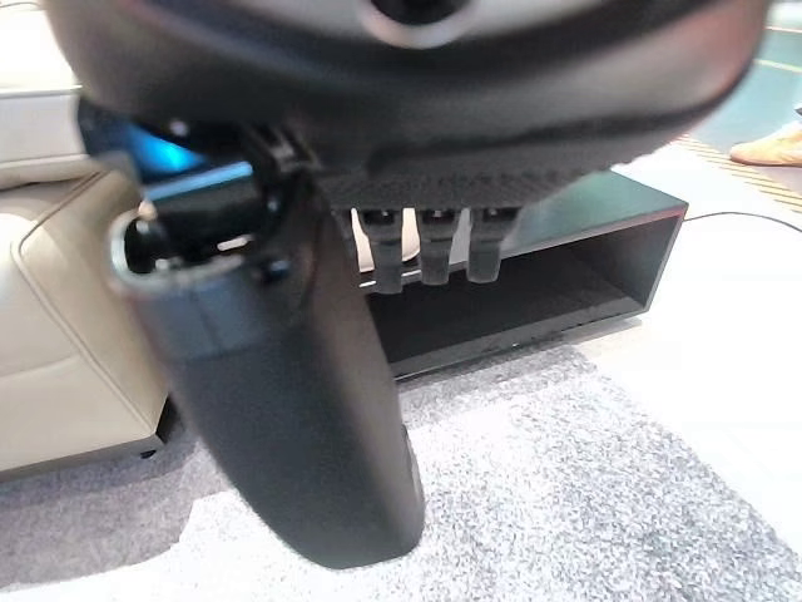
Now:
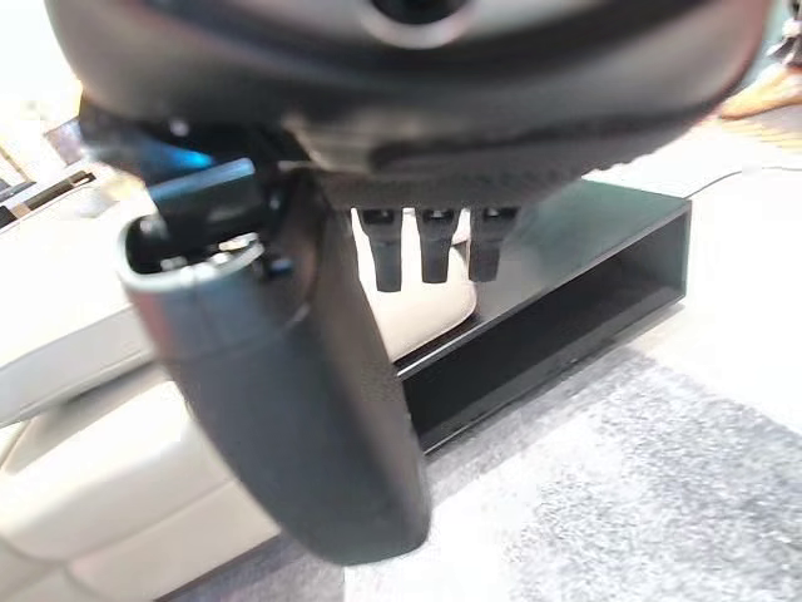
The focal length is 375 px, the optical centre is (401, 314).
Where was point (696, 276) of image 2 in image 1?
[661, 298]
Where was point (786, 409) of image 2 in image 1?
[714, 449]
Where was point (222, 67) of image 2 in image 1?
on the gripper
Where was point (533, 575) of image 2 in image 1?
hidden
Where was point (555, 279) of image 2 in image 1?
[522, 245]
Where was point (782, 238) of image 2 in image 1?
[757, 284]
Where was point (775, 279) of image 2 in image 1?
[738, 320]
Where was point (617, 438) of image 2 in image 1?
[532, 434]
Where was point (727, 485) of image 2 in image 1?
[631, 511]
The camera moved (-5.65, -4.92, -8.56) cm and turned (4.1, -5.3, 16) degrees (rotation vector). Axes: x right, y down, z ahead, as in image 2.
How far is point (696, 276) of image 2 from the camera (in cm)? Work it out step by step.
Match in image 1: (661, 298)
Lens distortion: small
Corrected for the turn = (661, 298) rotated by (-4.1, 5.3, -16) degrees = (701, 244)
Parallax in y = 244 − 276 = -32 px
Pixels from centre = 244 − 314 = -70 px
Depth = (focal length × move down − pixels from centre × move ahead) / parallax = (375 × (-4.92) − (-70) × (-8.56)) / (-32) = (-1845 − 599.2) / (-32) = -2444.2 / (-32) = 76.4 cm
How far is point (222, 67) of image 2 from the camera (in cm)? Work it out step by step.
Match in image 1: it moves with the camera, so can't triangulate
Depth by eye ≈ 4.5 cm
